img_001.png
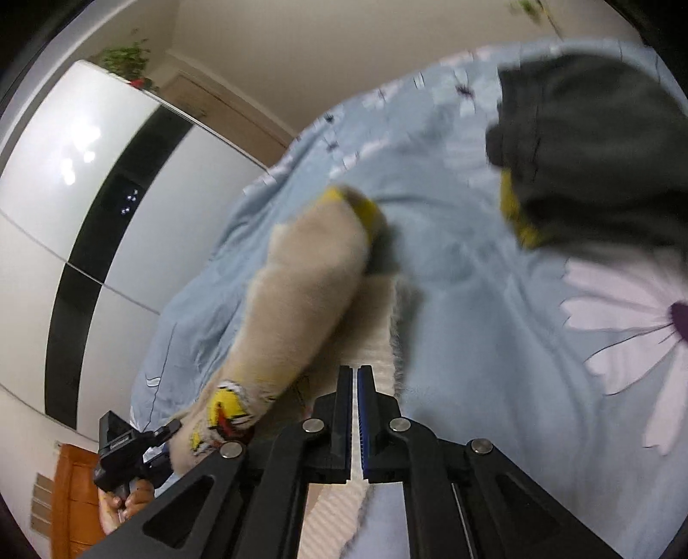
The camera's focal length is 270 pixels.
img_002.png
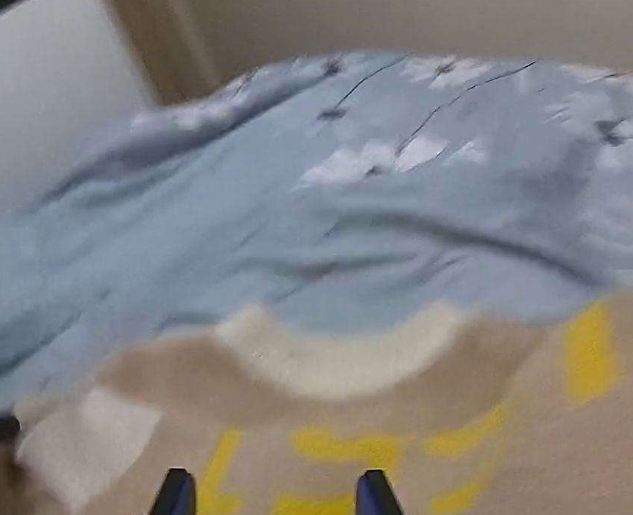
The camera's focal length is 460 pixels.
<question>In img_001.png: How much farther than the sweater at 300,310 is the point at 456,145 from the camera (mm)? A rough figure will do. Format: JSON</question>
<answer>{"estimate_mm": 134}</answer>
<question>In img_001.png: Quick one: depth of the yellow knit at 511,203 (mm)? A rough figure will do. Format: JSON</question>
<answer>{"estimate_mm": 184}</answer>
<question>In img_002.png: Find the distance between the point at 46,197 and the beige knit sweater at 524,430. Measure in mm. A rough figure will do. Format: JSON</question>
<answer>{"estimate_mm": 776}</answer>
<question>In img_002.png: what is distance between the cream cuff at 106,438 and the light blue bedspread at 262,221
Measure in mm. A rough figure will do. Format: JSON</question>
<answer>{"estimate_mm": 196}</answer>
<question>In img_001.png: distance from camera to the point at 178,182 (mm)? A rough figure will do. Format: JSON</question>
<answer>{"estimate_mm": 1100}</answer>
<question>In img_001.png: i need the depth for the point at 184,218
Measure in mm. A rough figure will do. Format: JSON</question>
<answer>{"estimate_mm": 1177}</answer>
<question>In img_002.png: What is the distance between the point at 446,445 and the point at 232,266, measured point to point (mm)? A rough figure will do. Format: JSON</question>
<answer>{"estimate_mm": 208}</answer>
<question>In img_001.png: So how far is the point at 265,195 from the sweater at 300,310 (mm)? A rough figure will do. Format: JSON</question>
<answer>{"estimate_mm": 721}</answer>
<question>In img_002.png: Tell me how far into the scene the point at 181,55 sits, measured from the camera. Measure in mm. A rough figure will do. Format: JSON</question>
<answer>{"estimate_mm": 2848}</answer>
